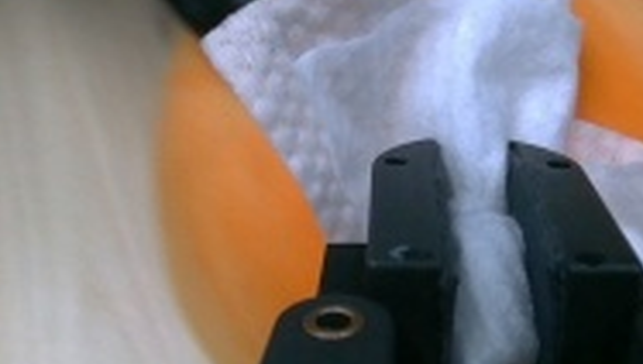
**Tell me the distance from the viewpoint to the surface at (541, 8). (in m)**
0.122 m.

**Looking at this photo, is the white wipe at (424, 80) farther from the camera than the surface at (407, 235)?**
Yes.

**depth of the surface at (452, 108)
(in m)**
0.112 m.

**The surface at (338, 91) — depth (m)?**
0.120 m.

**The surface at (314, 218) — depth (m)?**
0.110 m.

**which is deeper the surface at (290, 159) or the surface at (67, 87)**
The surface at (67, 87).

